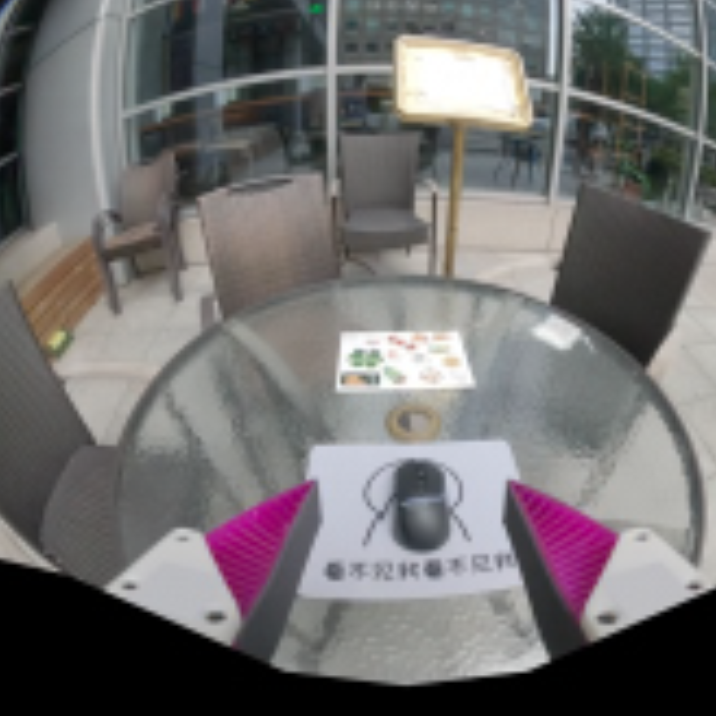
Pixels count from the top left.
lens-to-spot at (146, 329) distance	7.3 feet
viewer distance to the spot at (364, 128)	8.4 feet
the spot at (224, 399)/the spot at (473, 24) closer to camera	the spot at (224, 399)
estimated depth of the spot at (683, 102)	6.3 feet
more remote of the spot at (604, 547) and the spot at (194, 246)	the spot at (194, 246)
